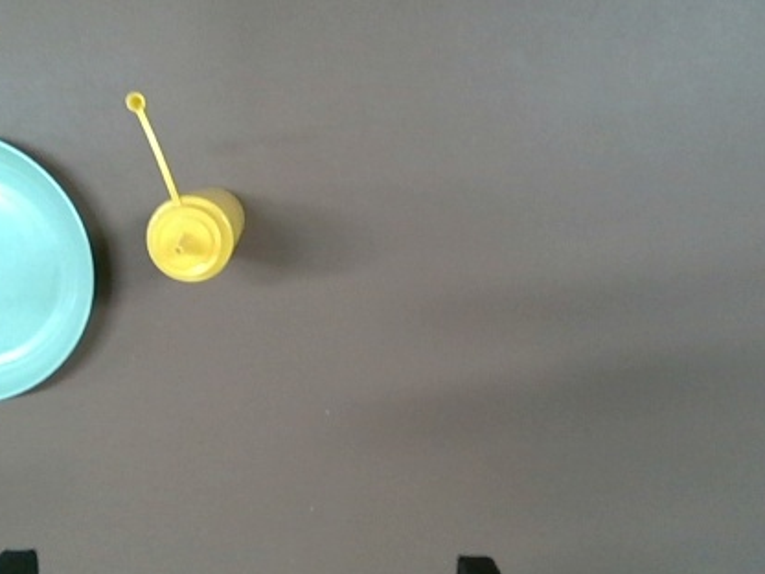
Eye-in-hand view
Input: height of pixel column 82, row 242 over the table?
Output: 22 mm
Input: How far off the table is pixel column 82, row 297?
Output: 19 mm
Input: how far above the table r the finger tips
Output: 385 mm
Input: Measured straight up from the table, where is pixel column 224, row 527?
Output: 0 mm
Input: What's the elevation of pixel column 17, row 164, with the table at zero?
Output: 18 mm
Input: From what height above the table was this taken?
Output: 533 mm
